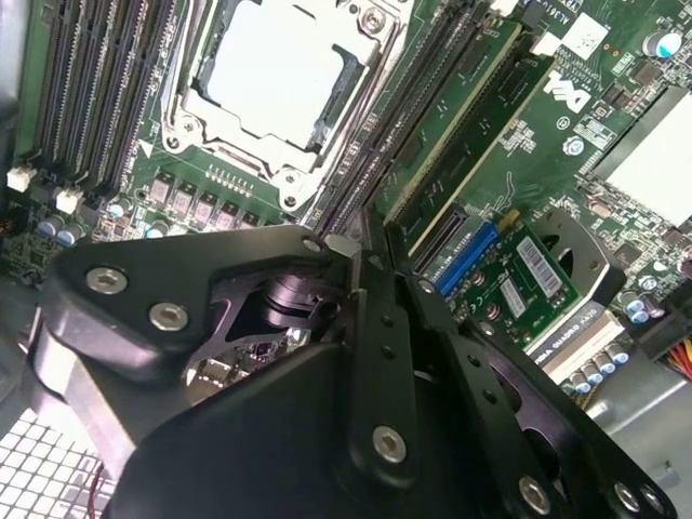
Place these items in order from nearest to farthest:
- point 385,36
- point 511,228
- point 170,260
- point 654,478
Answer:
point 170,260, point 385,36, point 511,228, point 654,478

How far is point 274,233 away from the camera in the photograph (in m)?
0.114

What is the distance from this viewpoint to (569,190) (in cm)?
19.0

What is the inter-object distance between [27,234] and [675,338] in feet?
1.059

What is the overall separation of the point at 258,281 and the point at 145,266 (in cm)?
2.9

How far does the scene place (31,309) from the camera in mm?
218

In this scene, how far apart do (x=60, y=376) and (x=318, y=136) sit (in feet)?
0.426

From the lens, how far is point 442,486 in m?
0.069

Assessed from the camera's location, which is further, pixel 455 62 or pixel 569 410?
pixel 455 62

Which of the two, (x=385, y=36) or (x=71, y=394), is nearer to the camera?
(x=71, y=394)

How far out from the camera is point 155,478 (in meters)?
0.053

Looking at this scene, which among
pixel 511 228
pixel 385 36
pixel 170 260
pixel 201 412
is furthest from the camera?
pixel 511 228

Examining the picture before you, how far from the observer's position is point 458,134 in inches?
6.93

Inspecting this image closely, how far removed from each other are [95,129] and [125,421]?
155mm

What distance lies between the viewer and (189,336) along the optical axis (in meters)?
0.072

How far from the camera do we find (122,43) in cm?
16.2

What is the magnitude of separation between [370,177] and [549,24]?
0.289 ft

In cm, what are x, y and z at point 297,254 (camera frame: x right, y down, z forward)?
(-1.2, 0.0, 11.1)

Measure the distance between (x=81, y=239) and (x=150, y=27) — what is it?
111 mm

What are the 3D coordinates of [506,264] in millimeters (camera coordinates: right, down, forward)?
(66, 3, 175)

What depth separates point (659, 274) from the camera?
211 millimetres

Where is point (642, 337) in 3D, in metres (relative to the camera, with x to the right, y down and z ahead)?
(0.154, 0.042, 0.219)

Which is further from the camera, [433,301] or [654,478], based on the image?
[654,478]
